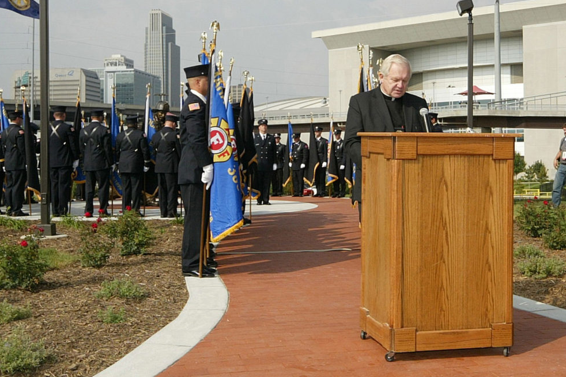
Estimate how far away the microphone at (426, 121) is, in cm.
505.1
